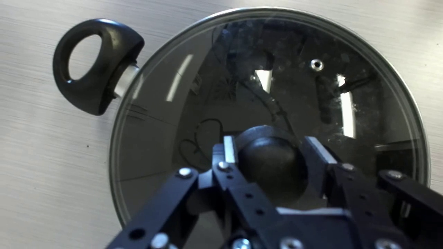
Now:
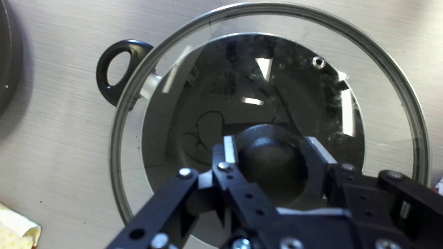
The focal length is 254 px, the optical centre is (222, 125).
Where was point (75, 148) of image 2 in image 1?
[37, 171]
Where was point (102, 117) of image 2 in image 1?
[73, 132]
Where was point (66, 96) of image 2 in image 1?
[26, 106]
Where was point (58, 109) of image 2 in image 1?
[16, 123]
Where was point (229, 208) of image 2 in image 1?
on the gripper
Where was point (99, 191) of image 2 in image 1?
[67, 227]
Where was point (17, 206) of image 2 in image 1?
out of view
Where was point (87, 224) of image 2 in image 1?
out of view
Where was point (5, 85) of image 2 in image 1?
out of view
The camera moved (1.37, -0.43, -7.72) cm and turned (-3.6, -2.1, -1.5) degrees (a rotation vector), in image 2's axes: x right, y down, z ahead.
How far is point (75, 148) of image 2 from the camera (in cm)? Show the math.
Same point in image 1: (37, 171)
Lens distortion: small
With the camera's turn undone = (37, 171) rotated by (3.6, 2.1, 1.5) degrees = (51, 149)
Parallax in x = 51 − 75 = -24 px
Pixels from centre = 51 − 222 = -171 px
Depth = (focal length × move right − pixels from centre × move ahead) ÷ parallax = (254 × 1.37 − (-171) × (-7.72)) ÷ (-24) = (347.98 − 1320.12) ÷ (-24) = -972.14 ÷ (-24) = 40.5 cm
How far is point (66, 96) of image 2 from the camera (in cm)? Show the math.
Same point in image 1: (26, 106)
Lens distortion: small
With the camera's turn undone = (26, 106) rotated by (3.6, 2.1, 1.5) degrees = (40, 86)
Parallax in x = 40 − 66 = -26 px
Pixels from centre = 40 − 222 = -182 px
Depth = (focal length × move right − pixels from centre × move ahead) ÷ parallax = (254 × 1.37 − (-182) × (-7.72)) ÷ (-26) = (347.98 − 1405.04) ÷ (-26) = -1057.06 ÷ (-26) = 40.7 cm
